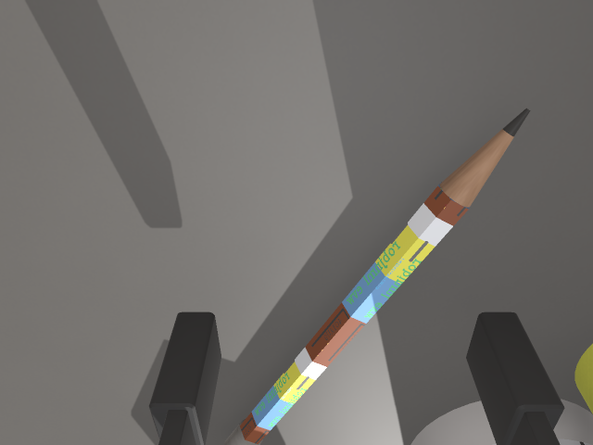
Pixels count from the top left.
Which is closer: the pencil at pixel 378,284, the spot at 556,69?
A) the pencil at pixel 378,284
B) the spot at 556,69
B
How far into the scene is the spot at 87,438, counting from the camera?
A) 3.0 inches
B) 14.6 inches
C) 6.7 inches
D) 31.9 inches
C
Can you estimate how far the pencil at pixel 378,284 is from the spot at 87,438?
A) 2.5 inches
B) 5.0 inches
B
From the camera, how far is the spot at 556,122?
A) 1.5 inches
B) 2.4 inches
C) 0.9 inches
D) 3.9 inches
D
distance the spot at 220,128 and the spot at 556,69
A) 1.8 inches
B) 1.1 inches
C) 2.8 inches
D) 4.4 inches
C
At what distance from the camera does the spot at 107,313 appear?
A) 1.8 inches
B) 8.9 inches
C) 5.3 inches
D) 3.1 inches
C
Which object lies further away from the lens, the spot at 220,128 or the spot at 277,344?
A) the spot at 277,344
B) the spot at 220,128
A
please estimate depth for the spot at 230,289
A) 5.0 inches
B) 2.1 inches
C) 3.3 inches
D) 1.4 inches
A
